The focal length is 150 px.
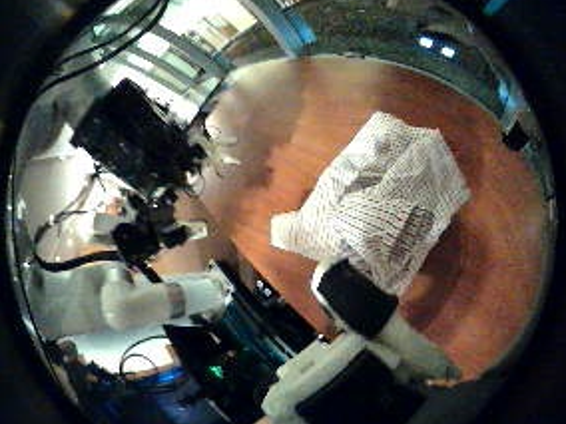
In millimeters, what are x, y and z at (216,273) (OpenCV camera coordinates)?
(-204, 188, 415)

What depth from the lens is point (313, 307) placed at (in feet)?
0.740

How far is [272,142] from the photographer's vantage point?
349 mm

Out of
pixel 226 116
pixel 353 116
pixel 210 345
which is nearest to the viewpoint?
pixel 353 116

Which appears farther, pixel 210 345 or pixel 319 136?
pixel 210 345

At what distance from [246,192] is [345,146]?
0.239 m

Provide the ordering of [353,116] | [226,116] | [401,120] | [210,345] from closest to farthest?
[401,120]
[353,116]
[210,345]
[226,116]

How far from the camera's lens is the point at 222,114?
529 millimetres

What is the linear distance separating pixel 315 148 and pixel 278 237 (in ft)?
0.632

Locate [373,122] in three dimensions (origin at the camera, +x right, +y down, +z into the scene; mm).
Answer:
(160, -160, 219)

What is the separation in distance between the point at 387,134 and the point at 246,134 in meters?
0.363

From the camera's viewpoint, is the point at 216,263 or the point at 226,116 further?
the point at 226,116

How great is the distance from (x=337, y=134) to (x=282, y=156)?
0.414 feet

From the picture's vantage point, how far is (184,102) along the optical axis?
3.067ft

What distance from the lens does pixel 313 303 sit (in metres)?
0.227

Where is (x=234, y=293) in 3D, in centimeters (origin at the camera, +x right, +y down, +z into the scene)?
(-13.6, 22.8, 37.5)

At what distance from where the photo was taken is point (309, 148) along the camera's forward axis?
293mm

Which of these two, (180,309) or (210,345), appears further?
(210,345)

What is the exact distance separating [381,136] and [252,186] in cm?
28.2

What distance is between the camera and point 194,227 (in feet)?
0.674

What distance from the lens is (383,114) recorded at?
8.25 inches

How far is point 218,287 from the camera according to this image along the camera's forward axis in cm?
39.2

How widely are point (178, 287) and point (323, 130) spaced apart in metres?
0.504
